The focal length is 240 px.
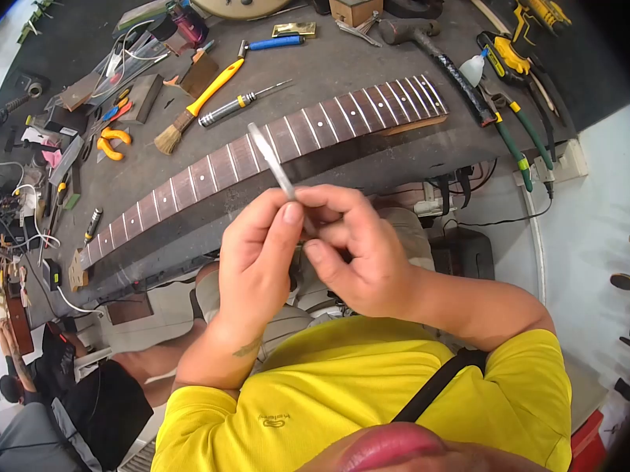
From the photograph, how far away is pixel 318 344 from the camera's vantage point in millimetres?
348

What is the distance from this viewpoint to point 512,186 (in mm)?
512

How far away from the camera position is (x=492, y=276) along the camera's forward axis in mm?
693

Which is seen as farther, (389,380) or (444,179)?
(444,179)

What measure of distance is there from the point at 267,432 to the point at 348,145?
1.073 feet

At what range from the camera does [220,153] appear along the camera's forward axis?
0.267 m

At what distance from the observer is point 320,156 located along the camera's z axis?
11.25 inches

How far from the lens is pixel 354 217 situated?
0.183 m

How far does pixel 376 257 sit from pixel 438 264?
0.826m

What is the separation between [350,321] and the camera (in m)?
0.388

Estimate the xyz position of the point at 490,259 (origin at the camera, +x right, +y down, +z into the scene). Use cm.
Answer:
(63.2, 7.5, 69.7)

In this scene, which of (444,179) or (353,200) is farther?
(444,179)

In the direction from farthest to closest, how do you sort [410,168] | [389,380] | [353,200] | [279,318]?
[279,318], [410,168], [389,380], [353,200]

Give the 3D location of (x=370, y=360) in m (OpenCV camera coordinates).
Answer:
(0.072, 0.154, 0.269)

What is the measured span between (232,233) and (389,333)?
29.1 centimetres

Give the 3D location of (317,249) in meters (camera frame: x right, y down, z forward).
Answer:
(0.002, 0.011, 0.197)

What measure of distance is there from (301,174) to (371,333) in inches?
10.23

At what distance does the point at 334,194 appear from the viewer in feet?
0.599

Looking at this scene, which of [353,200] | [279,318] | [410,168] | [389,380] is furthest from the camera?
[279,318]

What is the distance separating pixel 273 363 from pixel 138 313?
1.148 metres

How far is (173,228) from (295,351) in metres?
0.265

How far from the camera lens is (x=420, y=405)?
0.173 m

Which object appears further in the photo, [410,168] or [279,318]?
[279,318]
